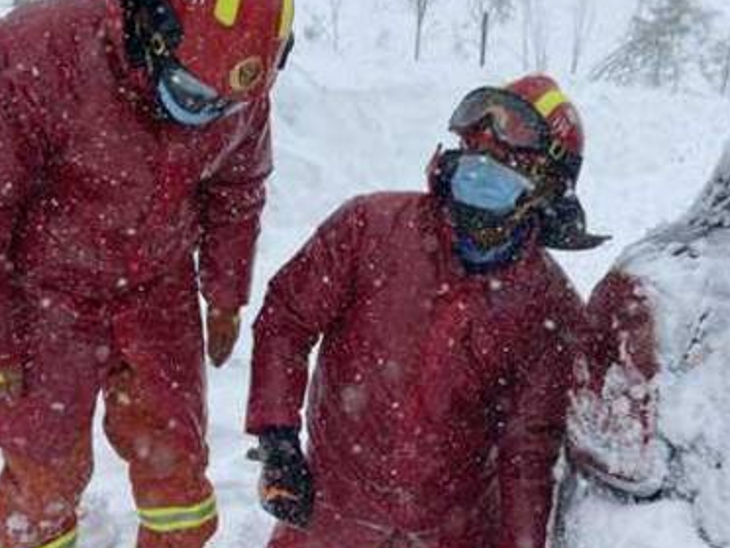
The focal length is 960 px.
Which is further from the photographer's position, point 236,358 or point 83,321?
point 236,358

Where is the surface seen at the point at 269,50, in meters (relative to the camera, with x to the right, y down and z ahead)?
(-0.19, -0.44, 1.90)

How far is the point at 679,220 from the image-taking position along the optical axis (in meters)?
2.08

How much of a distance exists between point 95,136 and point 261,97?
16.0 inches

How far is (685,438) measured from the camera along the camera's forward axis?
1663mm

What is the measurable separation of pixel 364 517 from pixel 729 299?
117 cm

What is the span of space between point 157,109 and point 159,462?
0.87m

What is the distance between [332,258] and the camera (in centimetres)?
242

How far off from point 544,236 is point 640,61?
28.1m

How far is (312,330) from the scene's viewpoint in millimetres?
2461

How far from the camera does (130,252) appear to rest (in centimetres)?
216

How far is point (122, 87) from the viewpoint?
2011mm

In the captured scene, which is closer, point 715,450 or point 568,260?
point 715,450

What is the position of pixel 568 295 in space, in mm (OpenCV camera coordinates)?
(505, 55, 2408)

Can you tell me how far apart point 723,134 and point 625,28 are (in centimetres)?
1731

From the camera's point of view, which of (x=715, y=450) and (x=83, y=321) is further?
(x=83, y=321)

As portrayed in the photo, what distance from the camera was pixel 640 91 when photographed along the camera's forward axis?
18475 mm

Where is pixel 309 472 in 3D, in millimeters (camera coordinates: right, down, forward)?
(-143, 506, 2415)

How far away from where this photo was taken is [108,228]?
83.2 inches

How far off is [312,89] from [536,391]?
9837 mm

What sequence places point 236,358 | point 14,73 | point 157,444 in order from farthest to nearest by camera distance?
1. point 236,358
2. point 157,444
3. point 14,73

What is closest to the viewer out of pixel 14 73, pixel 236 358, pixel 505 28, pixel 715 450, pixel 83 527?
pixel 715 450

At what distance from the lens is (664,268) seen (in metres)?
1.83
